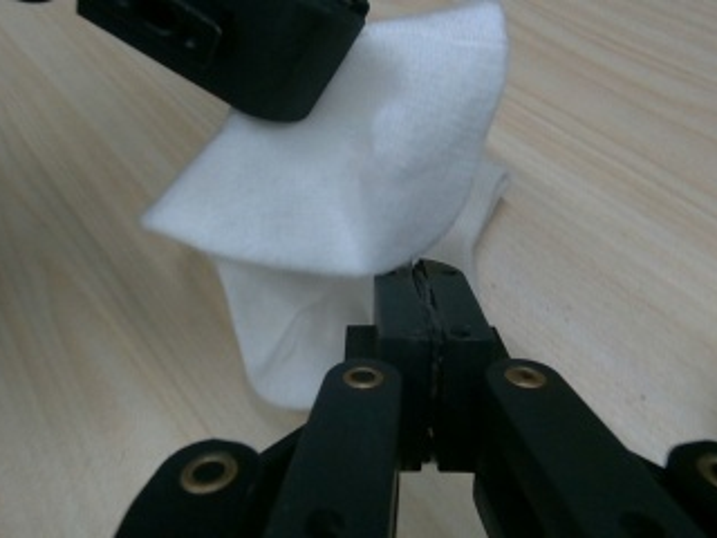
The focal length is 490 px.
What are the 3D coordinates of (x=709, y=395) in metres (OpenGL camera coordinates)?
(0.085, -0.031, -0.115)

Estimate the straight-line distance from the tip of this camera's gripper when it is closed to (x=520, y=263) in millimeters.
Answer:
44

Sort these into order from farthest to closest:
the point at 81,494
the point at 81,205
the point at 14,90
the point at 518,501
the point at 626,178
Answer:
1. the point at 14,90
2. the point at 81,205
3. the point at 626,178
4. the point at 81,494
5. the point at 518,501

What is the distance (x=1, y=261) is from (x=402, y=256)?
0.14m

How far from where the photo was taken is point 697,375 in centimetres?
11.8

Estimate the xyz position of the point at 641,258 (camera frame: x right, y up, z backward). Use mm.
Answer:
(80, 3, -135)

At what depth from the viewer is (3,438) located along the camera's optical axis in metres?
0.13

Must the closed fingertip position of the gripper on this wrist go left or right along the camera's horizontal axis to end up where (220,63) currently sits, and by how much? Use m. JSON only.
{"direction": "left", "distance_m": 0.035}

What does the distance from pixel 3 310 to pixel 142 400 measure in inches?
2.33

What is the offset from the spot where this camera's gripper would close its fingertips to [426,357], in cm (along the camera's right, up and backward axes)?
(-0.1, -0.7, 3.7)

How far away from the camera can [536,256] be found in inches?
5.47

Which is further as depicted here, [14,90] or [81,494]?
[14,90]

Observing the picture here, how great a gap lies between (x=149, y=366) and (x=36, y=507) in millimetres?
41

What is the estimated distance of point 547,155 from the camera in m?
0.16

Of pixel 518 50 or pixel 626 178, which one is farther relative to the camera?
pixel 518 50

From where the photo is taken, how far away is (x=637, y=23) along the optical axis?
18.3 centimetres

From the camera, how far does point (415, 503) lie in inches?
4.38

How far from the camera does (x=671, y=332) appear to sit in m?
0.12

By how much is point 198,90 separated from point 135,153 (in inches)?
1.42

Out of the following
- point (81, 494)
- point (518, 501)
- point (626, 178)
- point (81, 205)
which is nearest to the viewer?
point (518, 501)

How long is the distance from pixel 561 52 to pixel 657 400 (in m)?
0.13

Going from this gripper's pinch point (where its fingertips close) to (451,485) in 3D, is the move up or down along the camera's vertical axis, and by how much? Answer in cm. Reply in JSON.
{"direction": "down", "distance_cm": 4.2}

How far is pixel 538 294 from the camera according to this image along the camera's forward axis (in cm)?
13.3

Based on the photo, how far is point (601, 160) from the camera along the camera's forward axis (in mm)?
153

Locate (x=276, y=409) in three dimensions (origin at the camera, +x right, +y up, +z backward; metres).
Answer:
(-0.018, -0.031, -0.110)

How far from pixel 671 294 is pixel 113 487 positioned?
0.15 meters

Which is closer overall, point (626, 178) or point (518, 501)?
point (518, 501)
